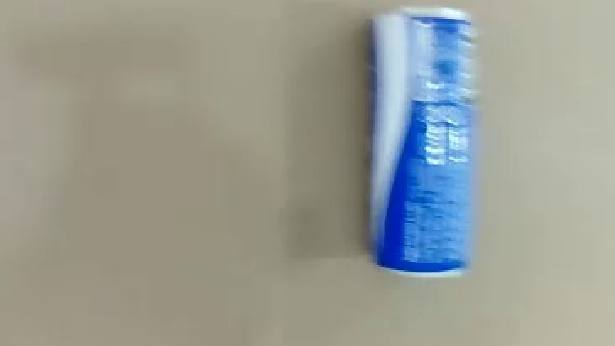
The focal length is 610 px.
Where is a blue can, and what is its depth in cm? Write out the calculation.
Pixel: (421, 48)
Endpoints: (422, 9), (422, 274)
Apparent size = 274 - 9 = 265 px
True size: about 13.2 cm
Distance = focal length * true size / apparent size = 610 * 13.2 / 265 = 30.4 cm
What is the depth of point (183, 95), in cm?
29.2
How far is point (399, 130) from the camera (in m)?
0.29
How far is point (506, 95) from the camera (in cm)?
35.5
